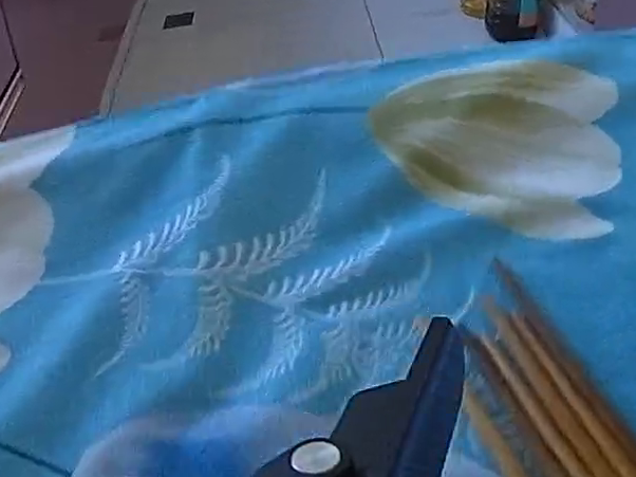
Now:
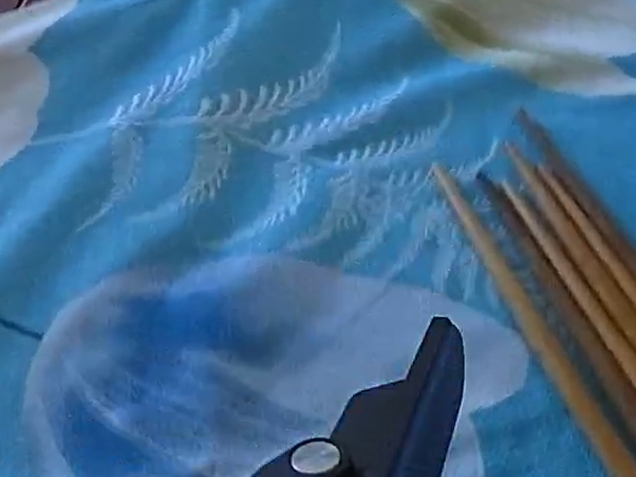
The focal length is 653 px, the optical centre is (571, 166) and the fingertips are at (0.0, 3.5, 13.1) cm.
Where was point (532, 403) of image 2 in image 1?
out of view
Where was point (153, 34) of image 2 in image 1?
[149, 177]
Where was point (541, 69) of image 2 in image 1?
[513, 214]
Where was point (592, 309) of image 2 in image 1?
[563, 453]
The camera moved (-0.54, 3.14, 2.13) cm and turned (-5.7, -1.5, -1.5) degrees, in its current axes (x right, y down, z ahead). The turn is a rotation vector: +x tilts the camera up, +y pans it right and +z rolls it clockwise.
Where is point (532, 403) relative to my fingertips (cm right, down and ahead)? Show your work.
In image 1: out of view, so can't triangulate
Estimated depth ≈ 16.5 cm
Right of the camera ≈ -1.0 cm
Down from the camera ≈ 6.3 cm
Offset = (right, down, depth) - fingertips = (-1.0, 6.3, 16.5) - (0.0, 3.5, 13.1) = (-1.0, 2.8, 3.4) cm
Is that point where the fingertips would close? no
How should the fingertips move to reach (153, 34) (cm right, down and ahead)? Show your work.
In image 1: (149, 177)
Lens distortion: too large to triangulate
Estimated depth ≈ 23.1 cm
Right of the camera ≈ -17.7 cm
Down from the camera ≈ -5.6 cm
Offset = (right, down, depth) - fingertips = (-17.7, -5.6, 23.1) - (0.0, 3.5, 13.1) = (-17.7, -9.1, 10.0) cm
Is that point where the fingertips would close? no
